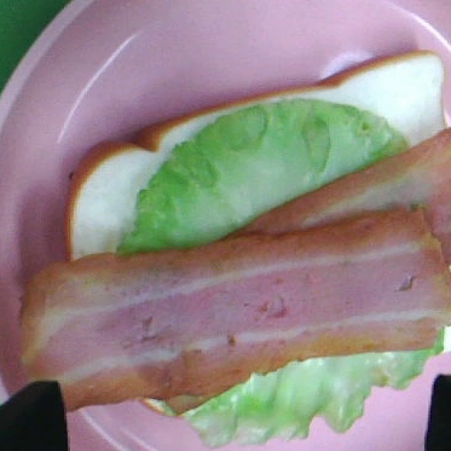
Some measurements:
Query: Depth estimate for the plate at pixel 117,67, please. Measure in centimeters. Just the number.
Result: 17.8
Query: right shift needed to reach the plate?
Result: No
Query: In the camera's picture, would you move the gripper up or down to point at the plate?
Result: up
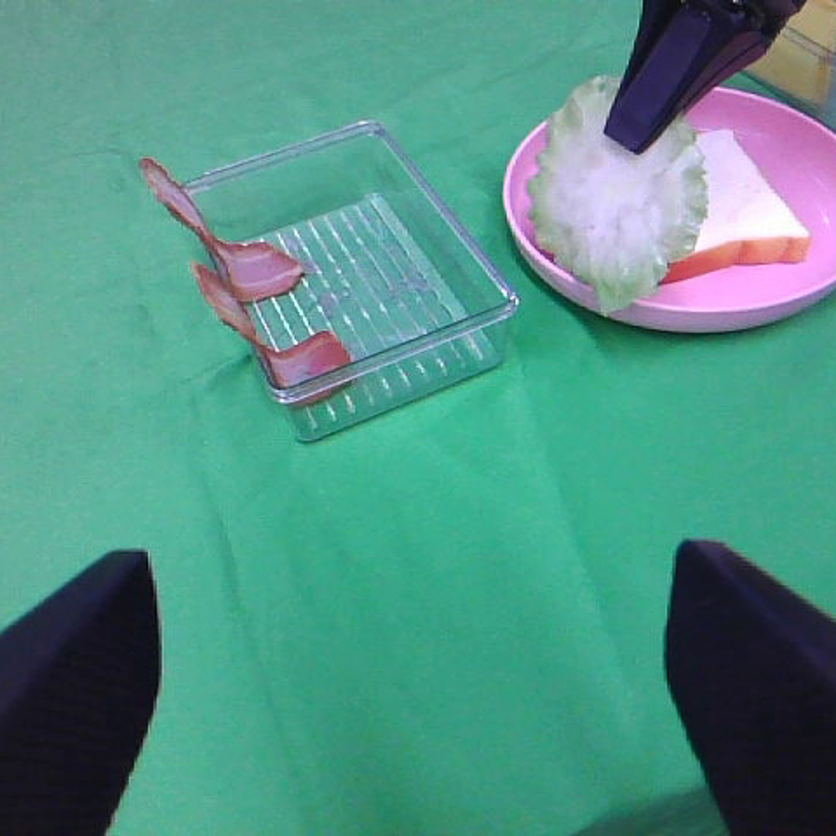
Query: Depth estimate for the bread slice at pixel 751,227, please. Measure in centimeters. Just the number.
Result: 48.5
Query: right shift needed to reach the bread slice at pixel 751,227?
Result: Yes
